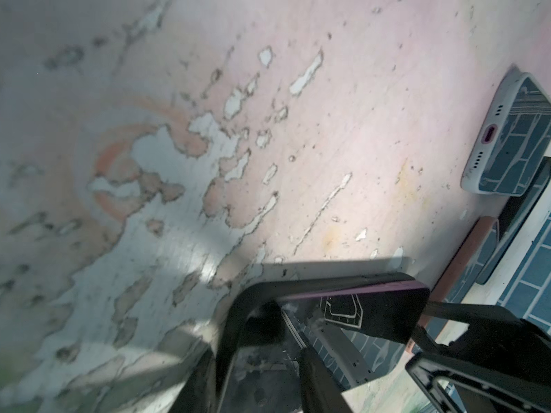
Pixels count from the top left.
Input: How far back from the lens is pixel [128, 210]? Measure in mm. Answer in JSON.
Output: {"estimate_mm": 58}
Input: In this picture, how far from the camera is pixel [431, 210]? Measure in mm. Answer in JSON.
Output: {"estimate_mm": 173}
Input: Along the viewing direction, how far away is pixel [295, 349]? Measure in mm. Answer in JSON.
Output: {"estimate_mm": 100}
